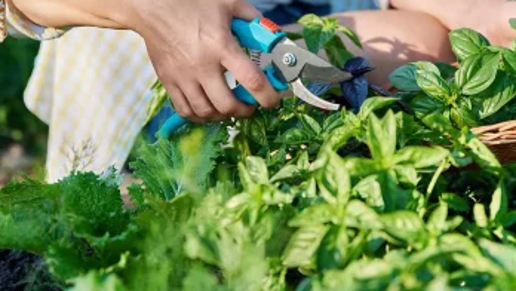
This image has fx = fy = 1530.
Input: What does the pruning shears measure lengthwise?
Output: 0.19m
